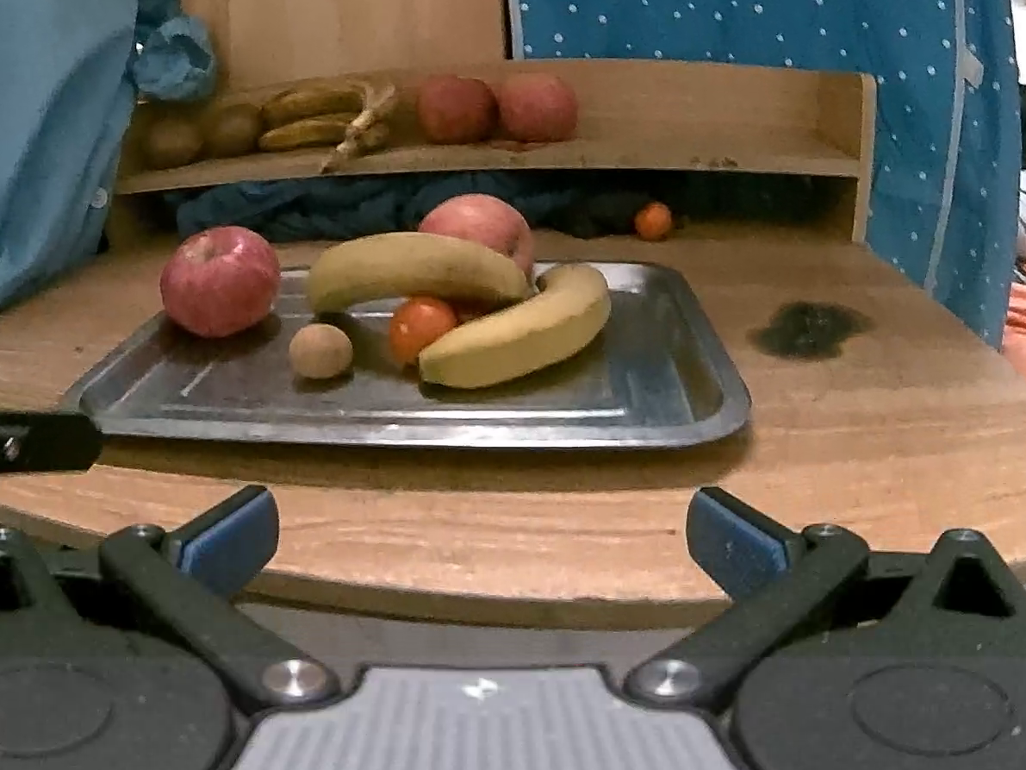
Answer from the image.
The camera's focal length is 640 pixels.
**Question:** is the banana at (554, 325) narrow enough for a gripper opening of 5.4 centimetres? Yes or no?
**Answer:** Yes

**Question:** How far should the banana at (554, 325) move left/right, up/down and forward/back, in the camera's frame, to reach where the shiny metal tray at (659, 379) is?
**Answer:** Right: 4.6 centimetres, down: 2.3 centimetres, back: 0.4 centimetres

